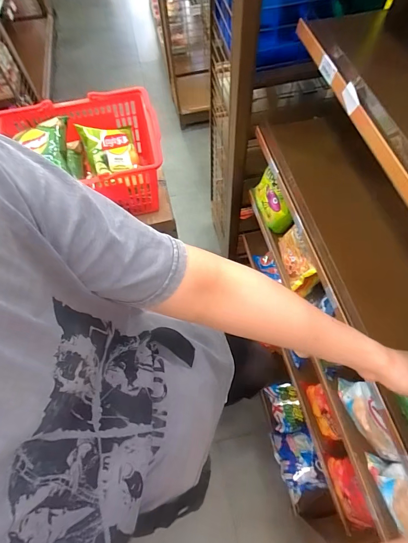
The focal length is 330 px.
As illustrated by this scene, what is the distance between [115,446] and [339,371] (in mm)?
577

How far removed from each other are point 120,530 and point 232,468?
44.95 inches

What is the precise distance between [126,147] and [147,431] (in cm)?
76.6

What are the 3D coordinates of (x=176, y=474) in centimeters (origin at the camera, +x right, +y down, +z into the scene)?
(-4.0, 29.3, 47.9)

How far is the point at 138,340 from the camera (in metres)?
0.450

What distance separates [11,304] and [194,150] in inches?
76.24

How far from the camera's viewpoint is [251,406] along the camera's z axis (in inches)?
55.90

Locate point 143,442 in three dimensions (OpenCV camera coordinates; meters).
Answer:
(-0.071, 0.200, 0.387)

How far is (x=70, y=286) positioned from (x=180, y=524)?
1305 mm

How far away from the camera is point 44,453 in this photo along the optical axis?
0.274m

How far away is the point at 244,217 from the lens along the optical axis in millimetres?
1309

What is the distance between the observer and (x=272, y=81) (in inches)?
30.91

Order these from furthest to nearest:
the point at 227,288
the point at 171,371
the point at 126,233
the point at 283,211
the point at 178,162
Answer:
the point at 178,162, the point at 283,211, the point at 171,371, the point at 227,288, the point at 126,233

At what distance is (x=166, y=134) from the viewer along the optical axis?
213.1cm

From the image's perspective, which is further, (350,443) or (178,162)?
(178,162)

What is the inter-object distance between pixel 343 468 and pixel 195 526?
0.682m

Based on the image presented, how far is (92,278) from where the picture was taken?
0.296 metres

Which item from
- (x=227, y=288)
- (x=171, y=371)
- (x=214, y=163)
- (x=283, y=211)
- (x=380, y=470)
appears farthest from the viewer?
(x=214, y=163)

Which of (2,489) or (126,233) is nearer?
(2,489)

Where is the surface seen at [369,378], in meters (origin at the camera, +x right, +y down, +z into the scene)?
(0.225, 0.146, 0.453)

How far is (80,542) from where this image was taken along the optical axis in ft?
0.931

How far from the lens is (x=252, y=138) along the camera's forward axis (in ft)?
3.077

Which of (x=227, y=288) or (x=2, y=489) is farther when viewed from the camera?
(x=227, y=288)
